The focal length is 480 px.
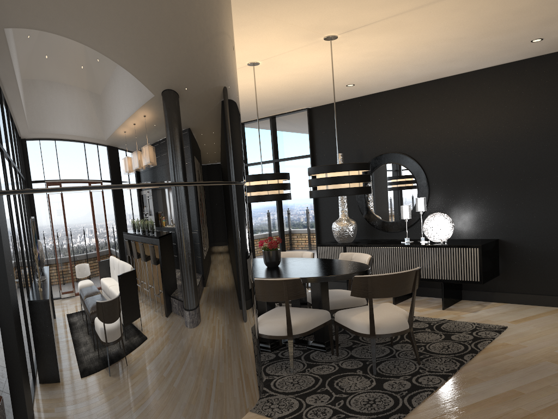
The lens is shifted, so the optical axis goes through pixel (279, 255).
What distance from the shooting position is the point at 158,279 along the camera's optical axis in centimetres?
101

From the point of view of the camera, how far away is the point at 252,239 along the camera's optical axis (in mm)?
8302

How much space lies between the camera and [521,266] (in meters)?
5.56

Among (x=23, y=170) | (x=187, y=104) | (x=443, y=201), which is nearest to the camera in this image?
(x=23, y=170)

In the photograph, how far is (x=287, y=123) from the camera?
7465 mm

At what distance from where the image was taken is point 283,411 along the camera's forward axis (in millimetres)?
3233

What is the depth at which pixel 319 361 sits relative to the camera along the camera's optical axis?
415cm

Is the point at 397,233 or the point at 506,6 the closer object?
the point at 506,6

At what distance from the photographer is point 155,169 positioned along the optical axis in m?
0.99

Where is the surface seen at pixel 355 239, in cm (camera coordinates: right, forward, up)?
(110, 697, 24)

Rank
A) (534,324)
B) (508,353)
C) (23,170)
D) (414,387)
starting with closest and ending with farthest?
(23,170) → (414,387) → (508,353) → (534,324)

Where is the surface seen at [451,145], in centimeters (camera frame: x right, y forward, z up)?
(211, 588, 134)

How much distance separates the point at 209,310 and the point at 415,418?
235 centimetres

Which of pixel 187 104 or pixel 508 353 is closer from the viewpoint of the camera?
pixel 187 104

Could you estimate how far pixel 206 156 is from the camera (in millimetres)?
1104

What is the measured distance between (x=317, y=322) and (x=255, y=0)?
2478 millimetres

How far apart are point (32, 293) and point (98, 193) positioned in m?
0.22

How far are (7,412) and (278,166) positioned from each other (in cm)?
704

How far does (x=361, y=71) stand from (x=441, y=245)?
7.01 ft

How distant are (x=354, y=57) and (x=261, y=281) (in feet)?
8.00

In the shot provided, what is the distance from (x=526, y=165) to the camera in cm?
537

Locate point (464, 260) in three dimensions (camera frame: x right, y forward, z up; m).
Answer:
(2.07, 5.37, -0.05)

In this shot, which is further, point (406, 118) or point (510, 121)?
point (406, 118)
